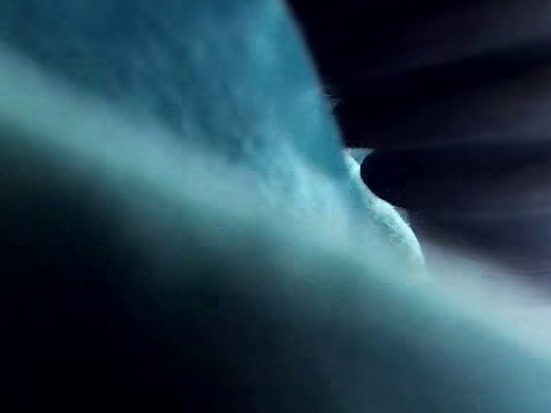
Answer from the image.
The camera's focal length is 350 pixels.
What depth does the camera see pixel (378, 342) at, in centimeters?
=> Roughly 7.6 centimeters.
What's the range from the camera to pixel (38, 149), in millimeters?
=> The depth is 78 millimeters.
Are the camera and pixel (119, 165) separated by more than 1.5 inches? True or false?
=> True.
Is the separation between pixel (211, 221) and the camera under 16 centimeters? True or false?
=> True.
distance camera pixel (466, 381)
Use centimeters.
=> That's 7.3 centimeters.
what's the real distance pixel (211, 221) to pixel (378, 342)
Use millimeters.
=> Around 47 millimeters.
